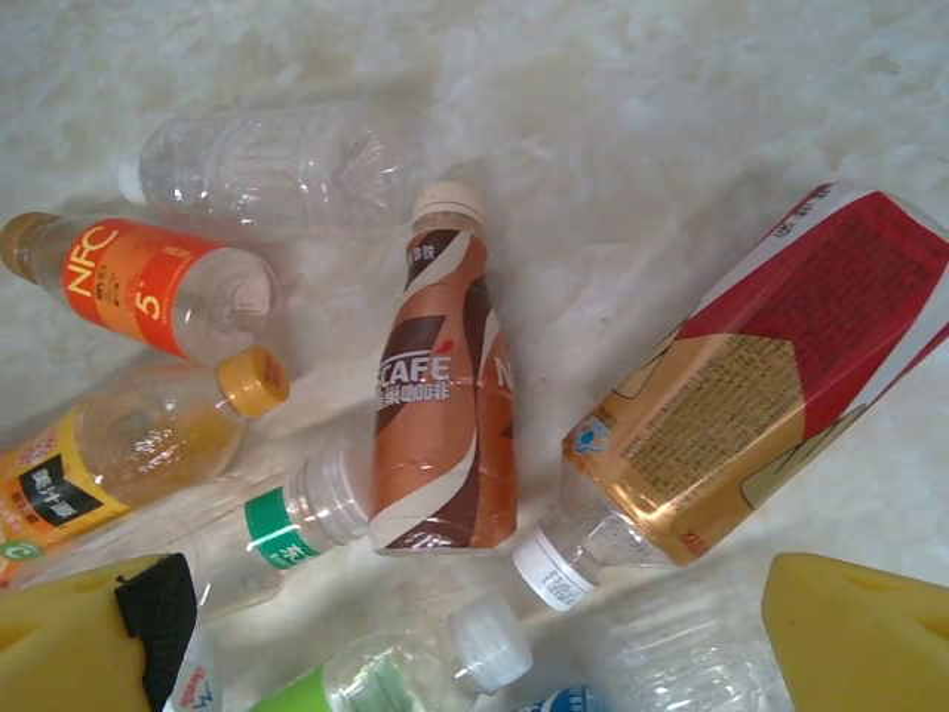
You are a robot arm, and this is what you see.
- approach-axis distance from the fingertips to the red label near <126, 267>: 186 mm
- claw tip to the bottle near <442, 470> distance: 119 mm
- the red label near <126, 267> offset left or right of the gripper: 157 mm left
